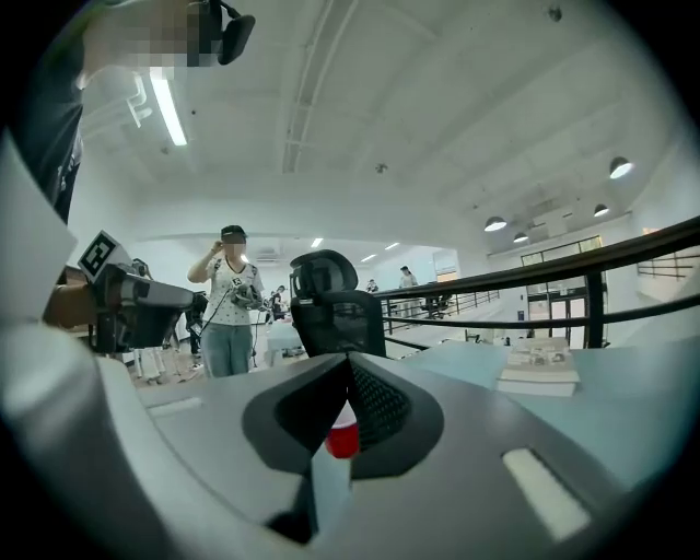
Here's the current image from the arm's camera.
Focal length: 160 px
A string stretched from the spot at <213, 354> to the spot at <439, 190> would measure 5.21 m.
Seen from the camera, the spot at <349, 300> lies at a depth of 0.51 m.
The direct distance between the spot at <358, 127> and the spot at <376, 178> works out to 1.41 m.
